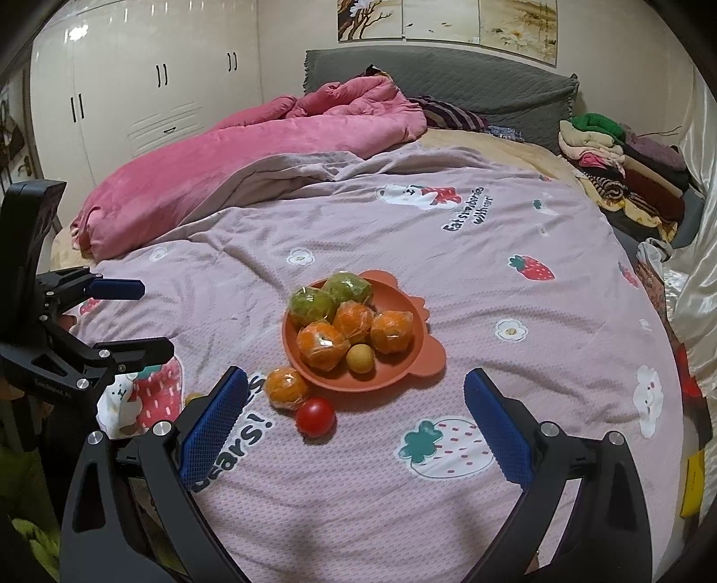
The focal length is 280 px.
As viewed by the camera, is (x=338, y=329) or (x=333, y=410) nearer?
(x=333, y=410)

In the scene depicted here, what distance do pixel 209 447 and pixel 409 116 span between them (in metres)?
1.397

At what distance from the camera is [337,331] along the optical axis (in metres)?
0.241

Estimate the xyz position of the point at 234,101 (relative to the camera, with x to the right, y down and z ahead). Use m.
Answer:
(-1.174, -1.882, 1.982)

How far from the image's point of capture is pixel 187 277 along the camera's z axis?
0.330m

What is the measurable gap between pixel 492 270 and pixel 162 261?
0.496 metres

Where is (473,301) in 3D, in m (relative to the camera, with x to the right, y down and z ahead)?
(0.131, 0.006, 0.286)

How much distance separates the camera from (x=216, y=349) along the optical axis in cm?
25.2

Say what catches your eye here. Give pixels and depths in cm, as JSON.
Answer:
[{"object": "pink strawberry-print bedspread", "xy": [448, 251], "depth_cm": 36.2}, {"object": "orange plate", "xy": [426, 359], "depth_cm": 22.1}]

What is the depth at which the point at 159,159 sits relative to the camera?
418 mm

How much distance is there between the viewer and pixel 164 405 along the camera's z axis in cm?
20.8

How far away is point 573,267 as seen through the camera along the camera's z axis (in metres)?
0.335

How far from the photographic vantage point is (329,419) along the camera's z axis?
19.4 centimetres

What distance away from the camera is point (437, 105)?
1.324 metres

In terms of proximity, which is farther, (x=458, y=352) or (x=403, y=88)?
(x=403, y=88)

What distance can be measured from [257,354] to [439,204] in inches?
16.18

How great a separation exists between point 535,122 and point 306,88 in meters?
1.798

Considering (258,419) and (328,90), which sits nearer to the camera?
(258,419)
